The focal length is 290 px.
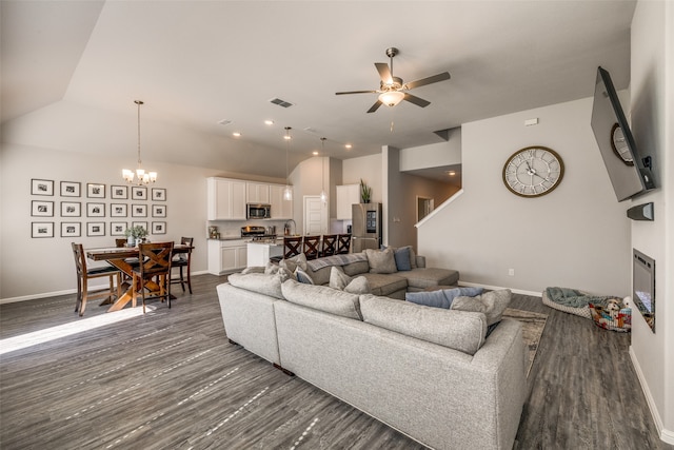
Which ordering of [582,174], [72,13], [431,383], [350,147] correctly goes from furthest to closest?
[350,147], [582,174], [72,13], [431,383]

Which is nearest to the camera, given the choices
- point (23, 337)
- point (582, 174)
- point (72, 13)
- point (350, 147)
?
point (72, 13)

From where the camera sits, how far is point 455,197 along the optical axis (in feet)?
18.6

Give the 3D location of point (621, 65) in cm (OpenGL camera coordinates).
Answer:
(341, 190, -343)

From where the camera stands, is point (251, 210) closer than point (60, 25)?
No

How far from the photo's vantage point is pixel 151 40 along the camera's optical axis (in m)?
2.91

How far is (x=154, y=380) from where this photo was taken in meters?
2.41

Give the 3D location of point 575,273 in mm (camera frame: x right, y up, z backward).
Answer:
(3766, -765, -4527)

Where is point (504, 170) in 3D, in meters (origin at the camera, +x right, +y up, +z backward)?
(2.97, 0.97, -5.07)

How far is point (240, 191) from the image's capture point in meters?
7.46

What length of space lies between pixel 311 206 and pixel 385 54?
5.85m

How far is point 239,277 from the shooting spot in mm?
2904

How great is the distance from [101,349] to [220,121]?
401 centimetres

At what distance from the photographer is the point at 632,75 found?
2670mm

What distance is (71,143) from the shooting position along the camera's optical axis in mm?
5125

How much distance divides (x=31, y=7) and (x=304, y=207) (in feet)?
22.0

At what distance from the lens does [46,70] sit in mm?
3355

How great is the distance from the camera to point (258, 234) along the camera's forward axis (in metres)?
7.98

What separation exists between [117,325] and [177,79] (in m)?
3.26

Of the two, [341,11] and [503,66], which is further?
[503,66]

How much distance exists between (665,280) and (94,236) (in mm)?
7707

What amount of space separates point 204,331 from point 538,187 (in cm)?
549

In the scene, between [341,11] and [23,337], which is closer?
[341,11]
